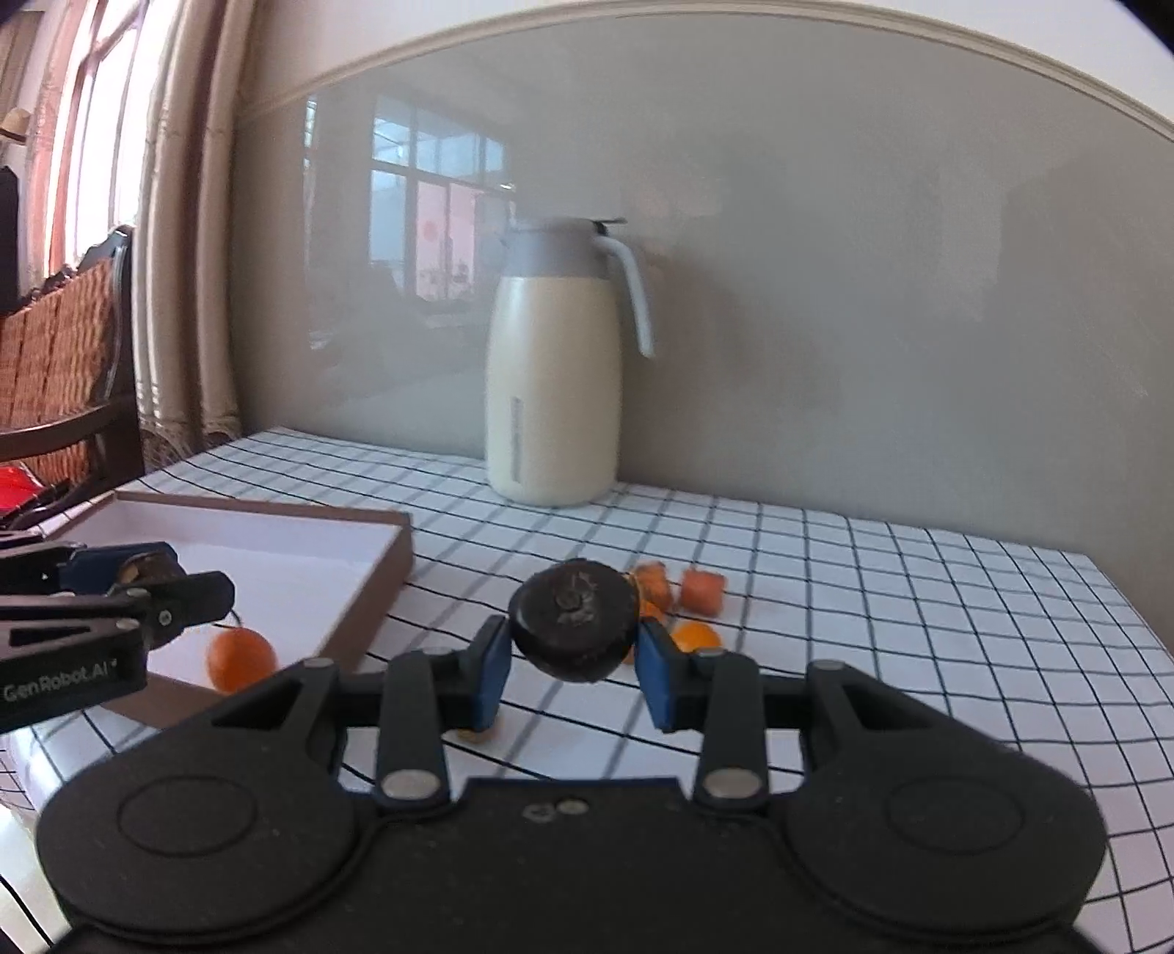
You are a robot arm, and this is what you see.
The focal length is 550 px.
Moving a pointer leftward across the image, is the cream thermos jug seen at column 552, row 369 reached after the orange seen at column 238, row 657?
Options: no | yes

no

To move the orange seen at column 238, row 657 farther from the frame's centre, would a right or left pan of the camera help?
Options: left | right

right

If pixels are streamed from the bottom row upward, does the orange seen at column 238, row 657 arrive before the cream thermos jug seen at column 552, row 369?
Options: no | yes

yes

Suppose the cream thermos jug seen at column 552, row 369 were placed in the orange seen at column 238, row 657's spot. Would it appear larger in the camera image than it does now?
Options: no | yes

yes

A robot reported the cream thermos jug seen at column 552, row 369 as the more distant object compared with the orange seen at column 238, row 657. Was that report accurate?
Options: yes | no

yes

